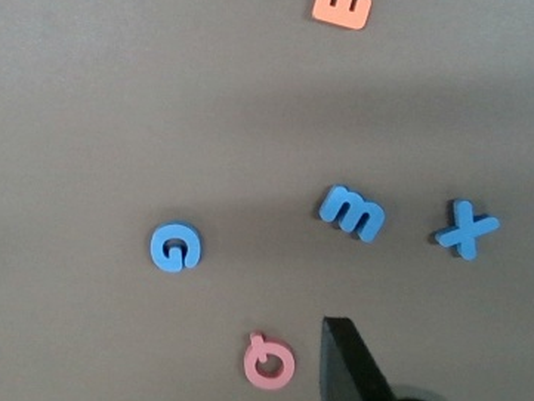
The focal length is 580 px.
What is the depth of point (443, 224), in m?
0.363
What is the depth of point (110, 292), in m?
0.377
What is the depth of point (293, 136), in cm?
35.9
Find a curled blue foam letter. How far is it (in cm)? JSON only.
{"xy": [176, 240], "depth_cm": 37.1}
